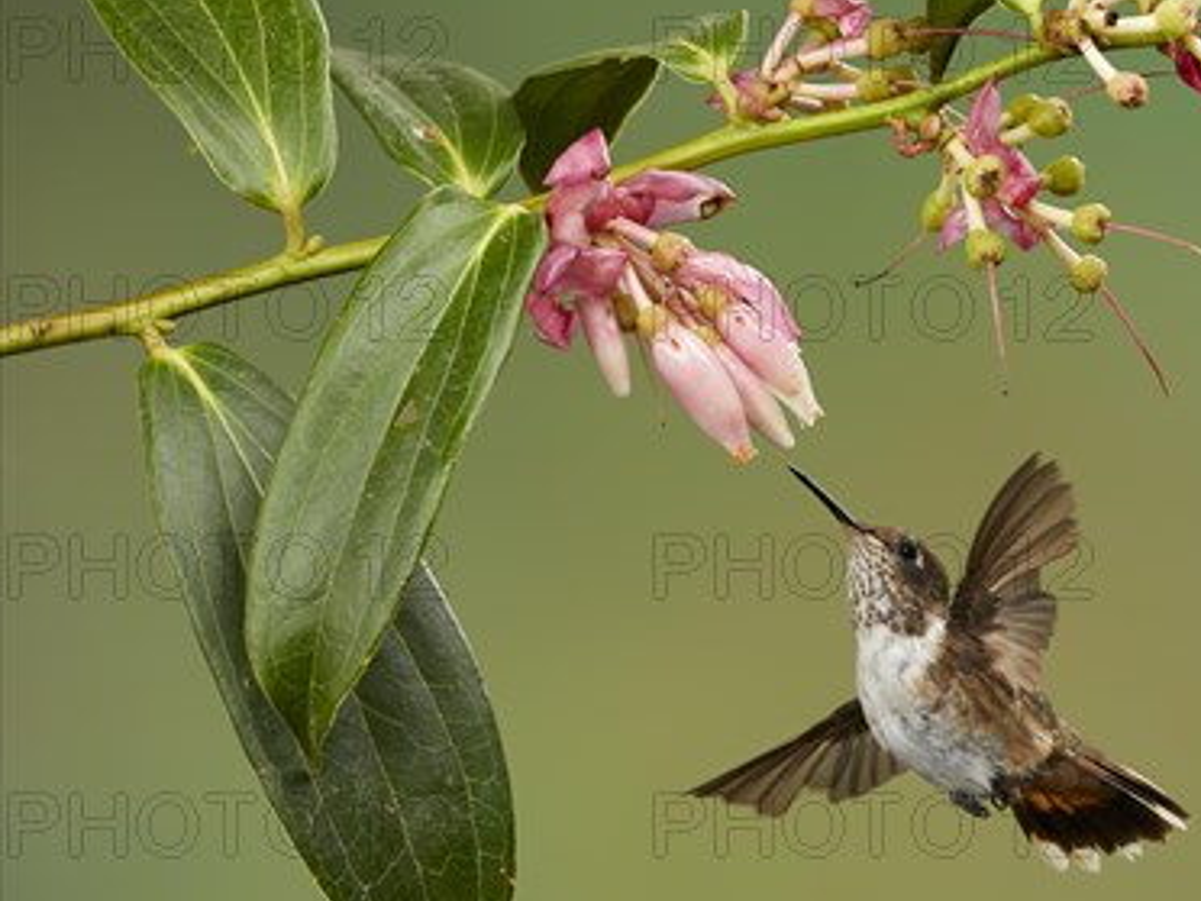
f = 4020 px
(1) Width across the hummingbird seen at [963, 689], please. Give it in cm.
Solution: 7.6 cm
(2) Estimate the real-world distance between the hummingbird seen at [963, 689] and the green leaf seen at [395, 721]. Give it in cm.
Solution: 9.0 cm
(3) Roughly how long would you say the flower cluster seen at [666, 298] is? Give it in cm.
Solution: 5.1 cm
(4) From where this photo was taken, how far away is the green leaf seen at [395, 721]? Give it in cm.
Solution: 57.8 cm
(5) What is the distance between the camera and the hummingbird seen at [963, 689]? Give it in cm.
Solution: 61.5 cm
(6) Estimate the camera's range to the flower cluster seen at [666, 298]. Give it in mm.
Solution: 571 mm
